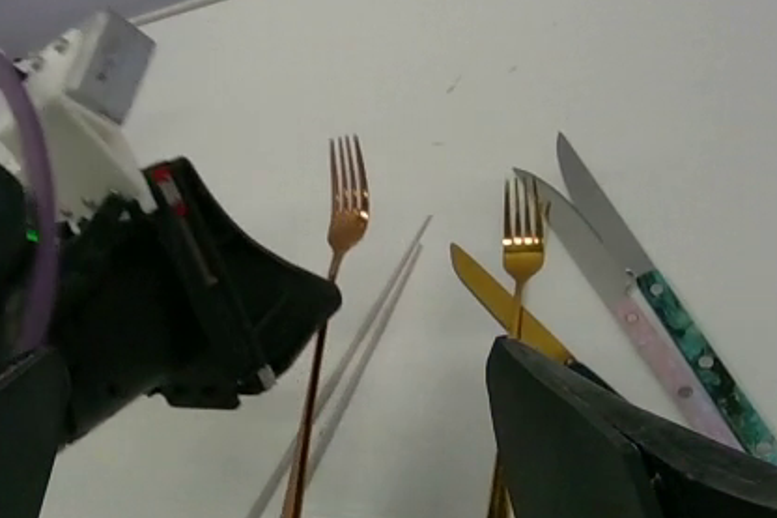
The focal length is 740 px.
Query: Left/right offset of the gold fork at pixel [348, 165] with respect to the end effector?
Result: Right: 4.2 centimeters.
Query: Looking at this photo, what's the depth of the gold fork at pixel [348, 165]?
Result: 54.0 centimeters.
